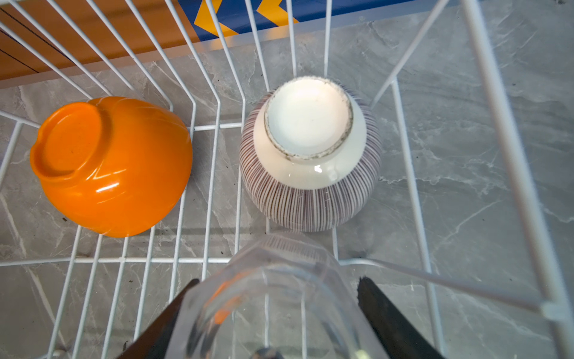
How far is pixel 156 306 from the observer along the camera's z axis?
17.9 cm

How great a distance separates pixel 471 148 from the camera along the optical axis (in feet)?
0.569

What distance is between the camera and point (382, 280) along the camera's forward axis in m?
0.159

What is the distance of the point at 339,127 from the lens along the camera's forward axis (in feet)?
0.357

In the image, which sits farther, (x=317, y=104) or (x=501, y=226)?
(x=501, y=226)

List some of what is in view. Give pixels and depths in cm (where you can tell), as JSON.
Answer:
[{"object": "clear glass", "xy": [267, 311]}, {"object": "striped bowl", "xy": [311, 155], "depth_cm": 10.7}]

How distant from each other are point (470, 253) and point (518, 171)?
132mm

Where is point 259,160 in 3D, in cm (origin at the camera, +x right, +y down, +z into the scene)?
(-1.3, -0.8, 12.7)

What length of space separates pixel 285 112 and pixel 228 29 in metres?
0.222

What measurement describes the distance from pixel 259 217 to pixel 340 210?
3.30 inches

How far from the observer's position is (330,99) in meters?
0.113

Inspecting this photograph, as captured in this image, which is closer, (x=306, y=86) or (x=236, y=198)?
(x=306, y=86)

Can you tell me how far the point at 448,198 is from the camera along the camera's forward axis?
16.6cm

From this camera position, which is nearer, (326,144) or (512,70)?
(326,144)

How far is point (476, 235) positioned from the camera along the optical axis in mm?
157

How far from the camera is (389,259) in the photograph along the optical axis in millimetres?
162

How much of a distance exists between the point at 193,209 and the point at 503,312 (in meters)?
0.257

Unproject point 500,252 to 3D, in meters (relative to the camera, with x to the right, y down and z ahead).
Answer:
(0.167, 0.056, 0.152)
